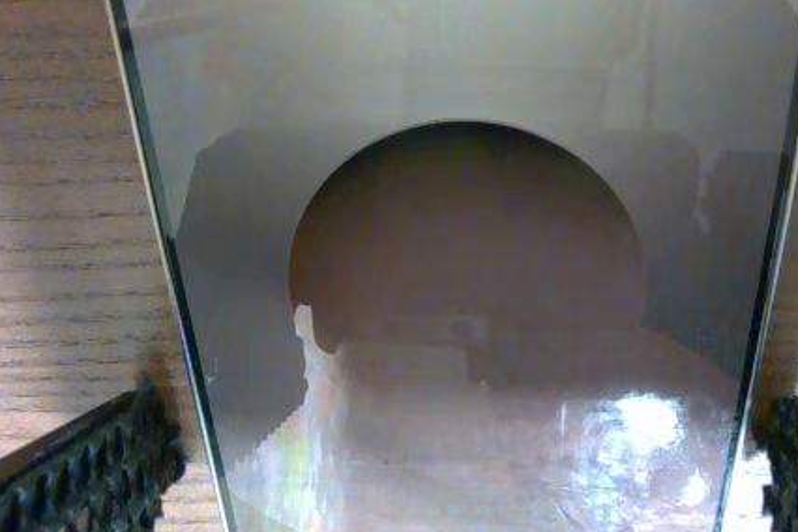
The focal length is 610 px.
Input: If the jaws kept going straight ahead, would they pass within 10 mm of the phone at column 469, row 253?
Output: no
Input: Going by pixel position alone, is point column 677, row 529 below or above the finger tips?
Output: below
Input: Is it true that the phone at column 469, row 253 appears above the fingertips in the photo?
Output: yes
